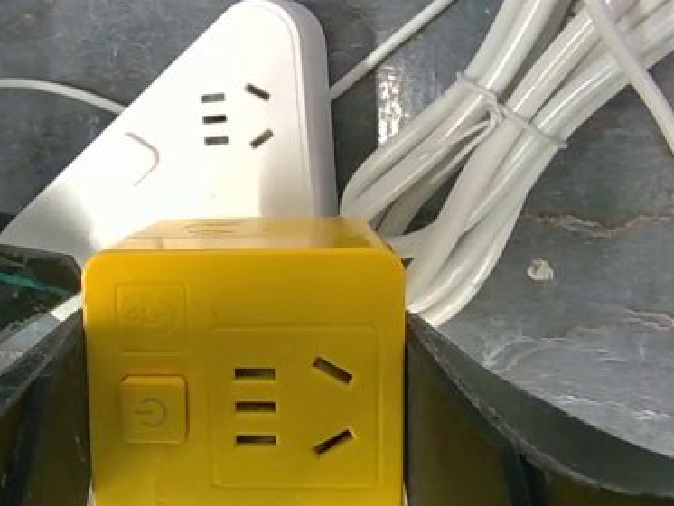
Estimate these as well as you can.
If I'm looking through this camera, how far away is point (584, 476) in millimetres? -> 72 millimetres
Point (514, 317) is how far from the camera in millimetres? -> 226 millimetres
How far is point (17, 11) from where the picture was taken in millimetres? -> 275 millimetres
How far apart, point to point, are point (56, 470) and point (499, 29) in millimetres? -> 143 millimetres
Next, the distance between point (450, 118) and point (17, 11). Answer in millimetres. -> 193 millimetres
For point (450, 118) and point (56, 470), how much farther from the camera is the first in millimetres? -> 82 millimetres
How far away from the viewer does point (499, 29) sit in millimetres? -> 179 millimetres
